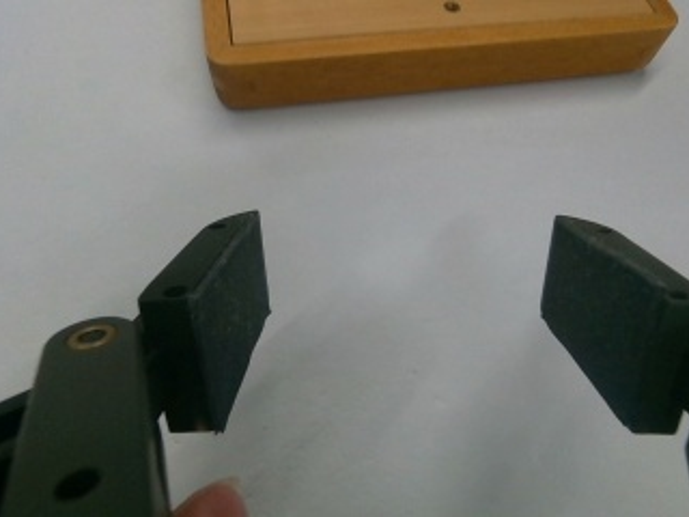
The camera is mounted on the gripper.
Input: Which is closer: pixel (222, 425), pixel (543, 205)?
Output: pixel (222, 425)
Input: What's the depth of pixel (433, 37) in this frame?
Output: approximately 156 millimetres
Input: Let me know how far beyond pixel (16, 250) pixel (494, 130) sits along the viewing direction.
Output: approximately 27 millimetres
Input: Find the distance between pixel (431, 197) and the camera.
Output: approximately 151 millimetres
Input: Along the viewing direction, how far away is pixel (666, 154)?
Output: approximately 162 millimetres
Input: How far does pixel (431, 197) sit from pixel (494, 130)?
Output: approximately 39 millimetres
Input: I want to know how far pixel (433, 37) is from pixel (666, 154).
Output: approximately 95 millimetres
